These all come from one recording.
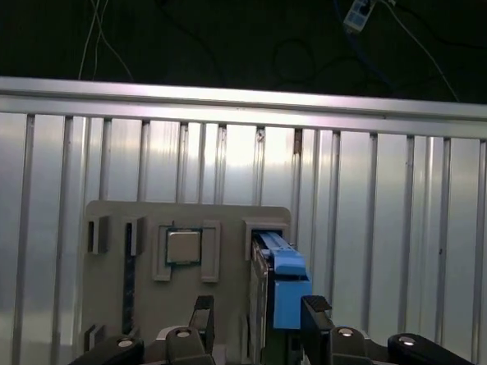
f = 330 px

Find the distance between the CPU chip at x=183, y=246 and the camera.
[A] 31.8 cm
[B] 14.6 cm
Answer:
[A]
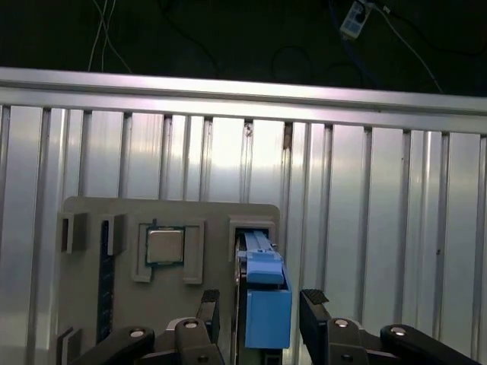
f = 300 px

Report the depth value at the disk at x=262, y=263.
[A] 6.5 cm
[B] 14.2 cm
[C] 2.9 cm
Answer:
[B]
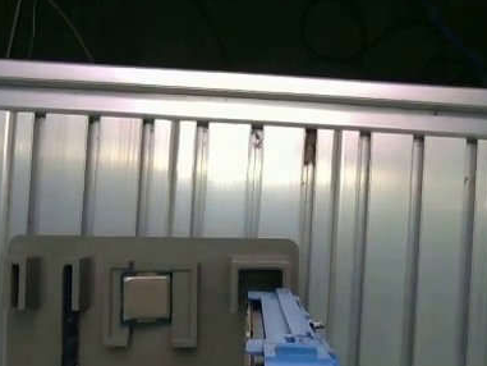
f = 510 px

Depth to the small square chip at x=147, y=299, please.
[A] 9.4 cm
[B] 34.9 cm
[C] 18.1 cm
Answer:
[B]
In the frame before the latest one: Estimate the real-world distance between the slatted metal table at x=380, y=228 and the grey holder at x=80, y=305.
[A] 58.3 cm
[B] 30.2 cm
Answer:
[B]
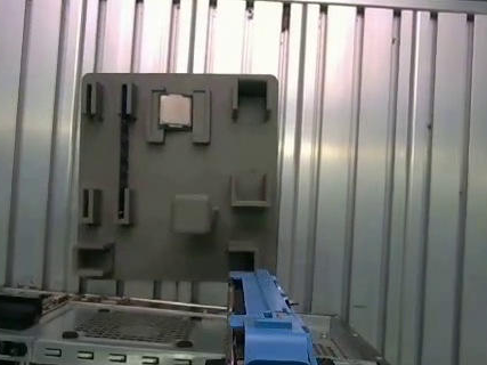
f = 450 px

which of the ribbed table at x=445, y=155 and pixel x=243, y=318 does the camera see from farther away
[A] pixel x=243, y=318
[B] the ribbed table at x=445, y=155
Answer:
[B]
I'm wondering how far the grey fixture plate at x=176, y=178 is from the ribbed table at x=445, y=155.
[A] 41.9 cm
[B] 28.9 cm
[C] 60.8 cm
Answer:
[B]
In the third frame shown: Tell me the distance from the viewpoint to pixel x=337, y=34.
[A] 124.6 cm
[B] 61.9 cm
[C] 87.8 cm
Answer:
[A]
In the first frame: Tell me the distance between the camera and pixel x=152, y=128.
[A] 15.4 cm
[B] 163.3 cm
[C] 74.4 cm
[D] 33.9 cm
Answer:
[D]
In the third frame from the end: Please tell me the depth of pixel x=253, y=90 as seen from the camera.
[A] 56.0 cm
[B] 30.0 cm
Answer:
[B]
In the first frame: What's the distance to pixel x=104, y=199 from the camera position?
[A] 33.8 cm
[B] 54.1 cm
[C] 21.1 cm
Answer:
[A]
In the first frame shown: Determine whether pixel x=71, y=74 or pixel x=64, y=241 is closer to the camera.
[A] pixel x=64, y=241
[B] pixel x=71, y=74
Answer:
[A]
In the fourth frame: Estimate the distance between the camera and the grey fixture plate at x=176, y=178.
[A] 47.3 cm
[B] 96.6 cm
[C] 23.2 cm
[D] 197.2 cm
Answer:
[A]
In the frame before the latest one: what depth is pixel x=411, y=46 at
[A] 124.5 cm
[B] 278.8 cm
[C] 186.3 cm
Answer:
[A]
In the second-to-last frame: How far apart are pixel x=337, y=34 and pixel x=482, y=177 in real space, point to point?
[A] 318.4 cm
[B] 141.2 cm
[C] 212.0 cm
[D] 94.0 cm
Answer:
[D]
